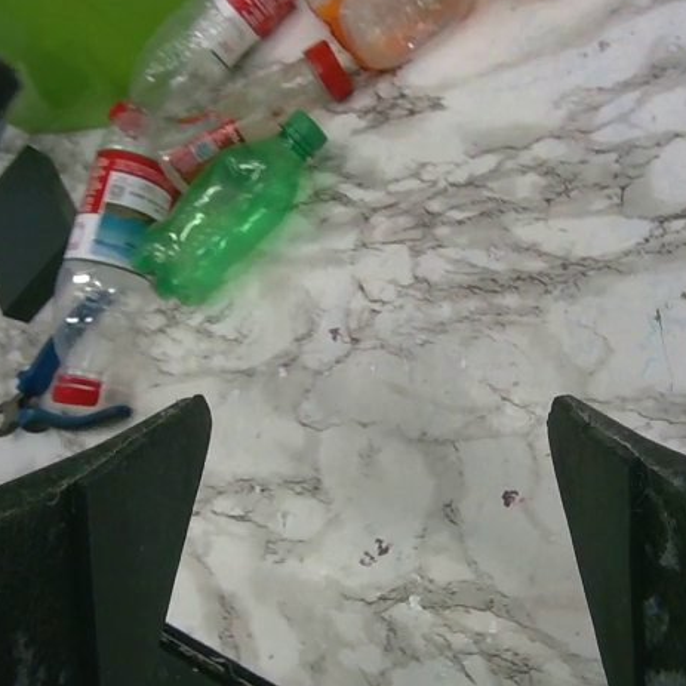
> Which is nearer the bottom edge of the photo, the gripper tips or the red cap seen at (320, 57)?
The gripper tips.
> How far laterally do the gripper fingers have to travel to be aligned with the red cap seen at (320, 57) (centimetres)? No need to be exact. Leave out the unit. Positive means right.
-5
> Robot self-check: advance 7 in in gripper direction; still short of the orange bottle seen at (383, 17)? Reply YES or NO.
YES.
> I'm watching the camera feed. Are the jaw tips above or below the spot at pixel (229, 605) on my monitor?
Above.
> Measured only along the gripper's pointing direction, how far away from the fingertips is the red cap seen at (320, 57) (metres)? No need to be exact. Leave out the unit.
0.33
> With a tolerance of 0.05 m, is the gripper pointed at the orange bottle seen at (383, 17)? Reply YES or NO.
YES.
